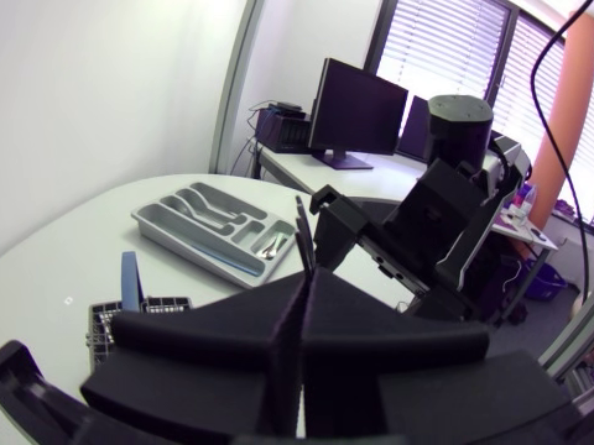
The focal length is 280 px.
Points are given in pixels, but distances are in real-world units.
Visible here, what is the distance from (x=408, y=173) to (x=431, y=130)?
1794 mm

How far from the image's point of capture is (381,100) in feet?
4.697

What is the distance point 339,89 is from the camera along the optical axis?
1241 mm

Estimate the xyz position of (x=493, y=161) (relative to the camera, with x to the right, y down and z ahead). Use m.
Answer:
(0.176, -0.053, 0.204)

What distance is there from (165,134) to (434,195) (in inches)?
42.41

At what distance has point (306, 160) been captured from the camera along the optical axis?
4.899 ft

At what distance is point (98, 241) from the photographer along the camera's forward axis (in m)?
0.547

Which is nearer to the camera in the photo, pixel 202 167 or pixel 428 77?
pixel 202 167

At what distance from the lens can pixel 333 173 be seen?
1390 mm

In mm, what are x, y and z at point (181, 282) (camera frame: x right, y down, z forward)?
(-238, 125, 534)

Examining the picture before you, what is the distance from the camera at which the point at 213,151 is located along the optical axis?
1.034 meters

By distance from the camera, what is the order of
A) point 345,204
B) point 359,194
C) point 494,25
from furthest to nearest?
point 494,25
point 359,194
point 345,204

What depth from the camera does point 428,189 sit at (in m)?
0.154

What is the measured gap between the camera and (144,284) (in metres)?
0.495

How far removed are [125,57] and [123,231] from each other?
0.508m

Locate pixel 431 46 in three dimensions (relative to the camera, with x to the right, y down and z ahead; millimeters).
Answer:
(1117, -1487, 1831)

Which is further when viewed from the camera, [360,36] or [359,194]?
[360,36]

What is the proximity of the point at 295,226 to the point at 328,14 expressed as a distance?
190.7 cm

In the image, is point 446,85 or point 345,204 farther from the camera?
point 446,85

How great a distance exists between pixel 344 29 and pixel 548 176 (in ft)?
6.693

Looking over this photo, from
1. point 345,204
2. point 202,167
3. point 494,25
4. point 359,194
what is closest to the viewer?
point 345,204

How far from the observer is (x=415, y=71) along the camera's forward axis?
1.964 m

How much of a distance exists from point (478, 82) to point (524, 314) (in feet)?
6.651
